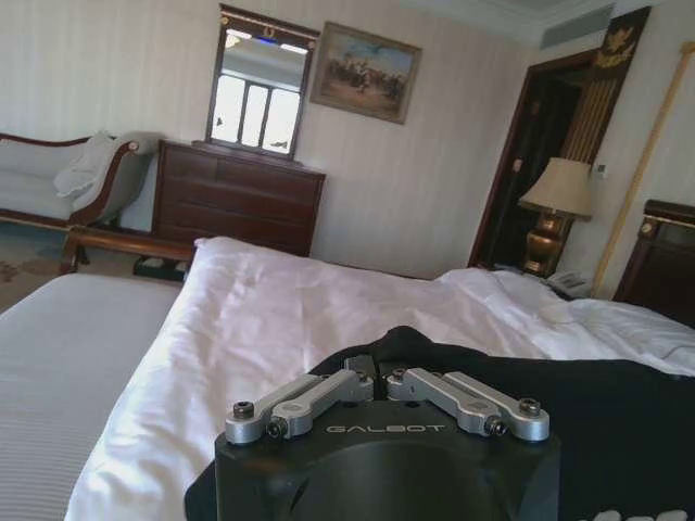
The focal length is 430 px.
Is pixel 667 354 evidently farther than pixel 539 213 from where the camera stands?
No

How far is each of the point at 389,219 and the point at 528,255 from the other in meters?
1.361

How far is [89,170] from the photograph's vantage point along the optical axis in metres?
2.748

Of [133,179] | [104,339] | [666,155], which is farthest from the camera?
[133,179]

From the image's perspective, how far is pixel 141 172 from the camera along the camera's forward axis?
3.044 m

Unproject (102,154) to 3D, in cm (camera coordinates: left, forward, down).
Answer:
(159.7, 277.1, -72.2)

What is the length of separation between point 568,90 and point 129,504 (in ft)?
12.518

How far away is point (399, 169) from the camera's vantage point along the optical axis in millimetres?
3674

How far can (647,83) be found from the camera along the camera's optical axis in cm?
239.3

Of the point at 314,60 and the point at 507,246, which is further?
the point at 507,246

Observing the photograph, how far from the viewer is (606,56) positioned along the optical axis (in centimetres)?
269.1

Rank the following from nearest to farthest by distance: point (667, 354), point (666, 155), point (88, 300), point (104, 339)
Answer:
point (104, 339) → point (88, 300) → point (667, 354) → point (666, 155)

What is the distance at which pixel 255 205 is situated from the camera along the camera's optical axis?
309.6 cm

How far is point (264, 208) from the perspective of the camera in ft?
10.223

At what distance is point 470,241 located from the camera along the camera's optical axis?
13.040 feet

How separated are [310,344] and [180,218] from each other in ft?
7.715

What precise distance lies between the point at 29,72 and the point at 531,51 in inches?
150.85

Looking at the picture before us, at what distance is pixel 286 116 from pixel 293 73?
12.81 inches

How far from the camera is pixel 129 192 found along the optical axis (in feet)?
9.869

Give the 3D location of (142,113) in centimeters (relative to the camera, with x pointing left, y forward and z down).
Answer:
(153.9, 319.4, -114.1)

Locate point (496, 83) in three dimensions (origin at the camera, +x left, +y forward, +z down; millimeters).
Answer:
(-1257, 3600, -1544)

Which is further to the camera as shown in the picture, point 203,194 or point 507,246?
point 507,246

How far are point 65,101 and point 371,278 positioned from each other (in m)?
2.829
